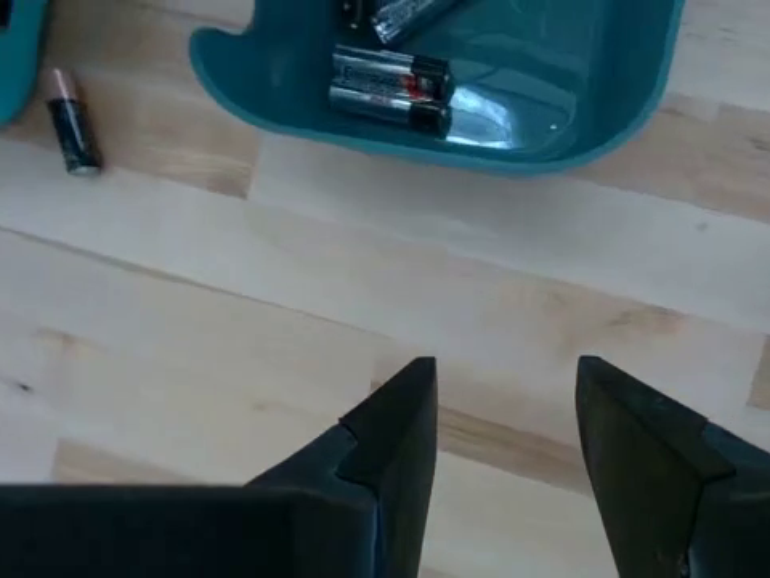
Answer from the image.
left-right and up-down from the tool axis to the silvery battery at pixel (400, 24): left 3.5 cm, up 8.6 cm
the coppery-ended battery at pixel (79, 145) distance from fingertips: 25.1 cm
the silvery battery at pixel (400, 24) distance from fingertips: 17.7 cm
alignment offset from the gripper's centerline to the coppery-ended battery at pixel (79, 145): left 19.1 cm, up 3.7 cm
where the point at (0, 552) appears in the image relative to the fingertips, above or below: below
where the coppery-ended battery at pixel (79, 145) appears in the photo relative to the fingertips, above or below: above
